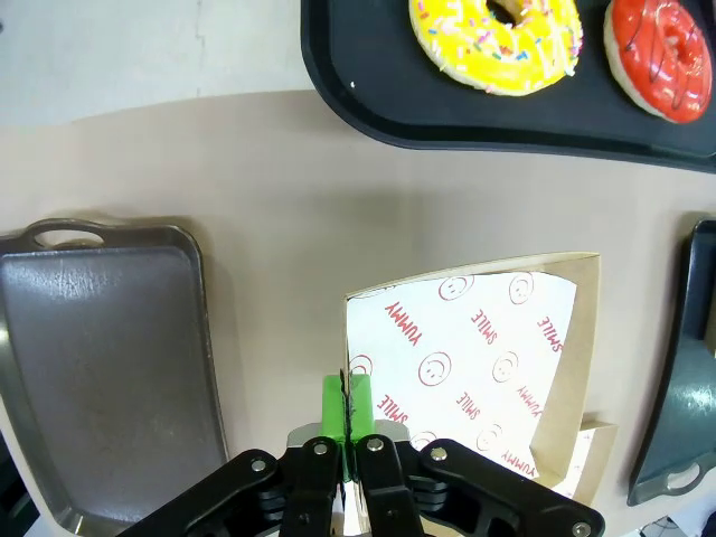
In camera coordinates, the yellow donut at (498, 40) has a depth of 0.26 m.
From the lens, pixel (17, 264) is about 0.31 m away.
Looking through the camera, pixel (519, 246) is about 0.34 m away.
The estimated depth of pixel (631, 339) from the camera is 0.37 m.
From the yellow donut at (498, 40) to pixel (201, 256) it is 0.30 m.
